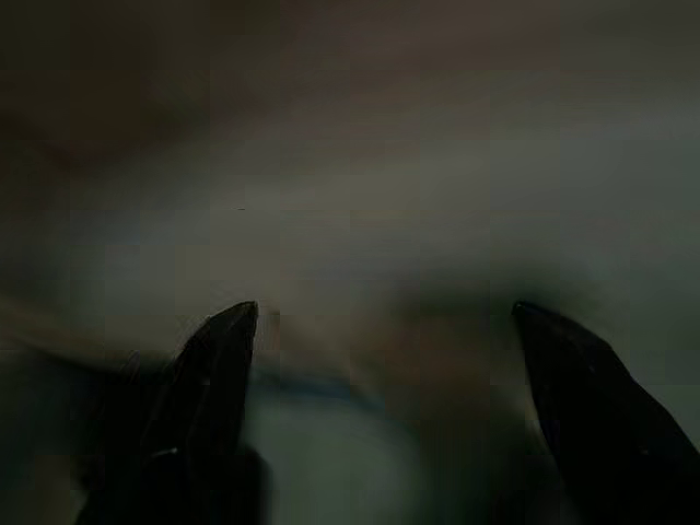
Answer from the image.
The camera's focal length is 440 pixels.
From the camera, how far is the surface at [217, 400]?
Approx. 3.2 in
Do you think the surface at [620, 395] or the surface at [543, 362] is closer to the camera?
The surface at [620, 395]
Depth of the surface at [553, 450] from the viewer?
Approx. 3.5 in
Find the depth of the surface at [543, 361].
Approx. 3.8 in
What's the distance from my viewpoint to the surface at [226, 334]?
Approx. 3.6 in
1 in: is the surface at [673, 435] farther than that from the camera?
Yep
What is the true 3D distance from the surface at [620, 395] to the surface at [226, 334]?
Approx. 2.8 in
